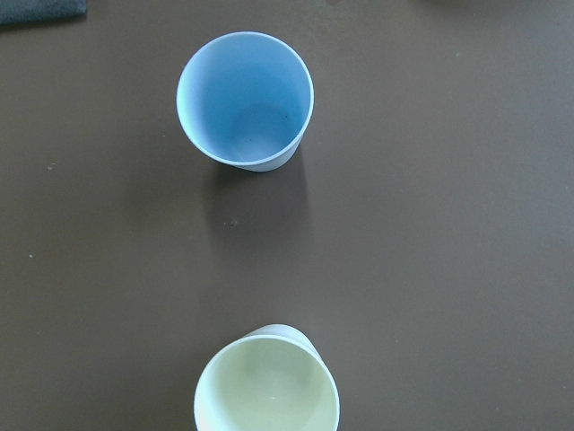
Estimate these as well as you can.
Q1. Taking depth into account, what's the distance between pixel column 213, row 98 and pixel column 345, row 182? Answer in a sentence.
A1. A straight line from pixel column 213, row 98 to pixel column 345, row 182 would be 111mm long.

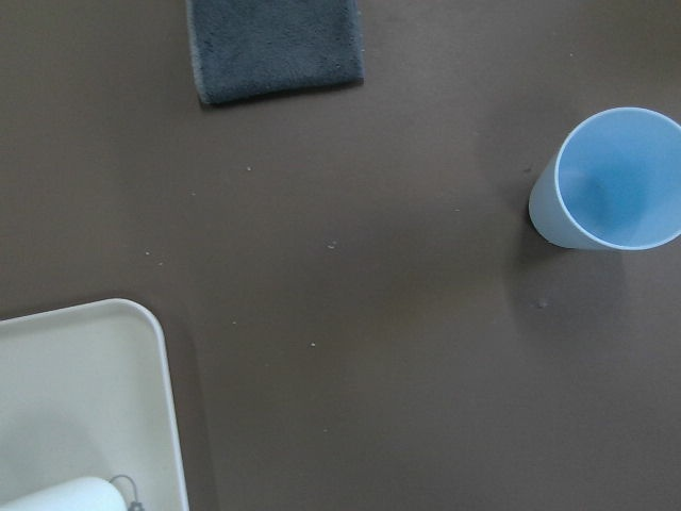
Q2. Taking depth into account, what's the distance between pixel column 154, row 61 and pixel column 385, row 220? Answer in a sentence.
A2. A straight line from pixel column 154, row 61 to pixel column 385, row 220 would be 214mm long.

